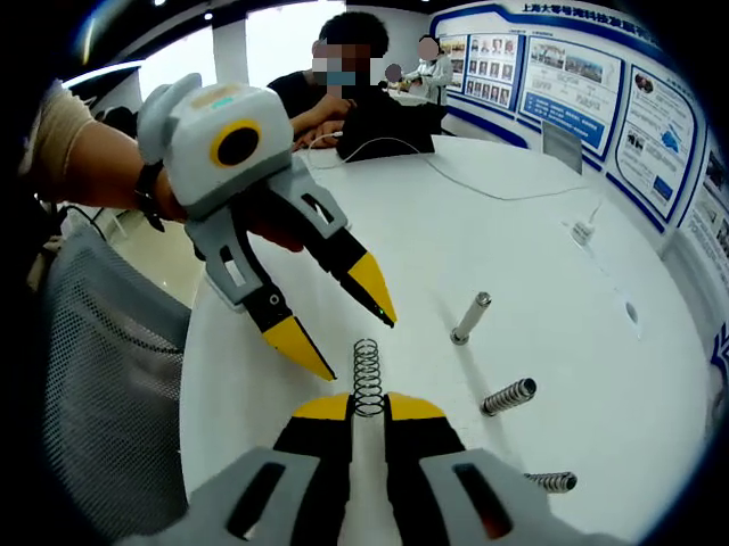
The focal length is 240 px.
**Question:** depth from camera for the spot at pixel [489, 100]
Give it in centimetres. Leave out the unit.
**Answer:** 213.6

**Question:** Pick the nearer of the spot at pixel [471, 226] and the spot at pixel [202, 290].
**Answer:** spot at pixel [202, 290]

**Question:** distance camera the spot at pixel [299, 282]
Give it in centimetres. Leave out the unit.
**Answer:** 23.6

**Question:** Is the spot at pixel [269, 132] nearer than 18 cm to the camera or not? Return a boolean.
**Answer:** true

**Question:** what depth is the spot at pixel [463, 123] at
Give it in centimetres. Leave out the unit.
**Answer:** 287.3

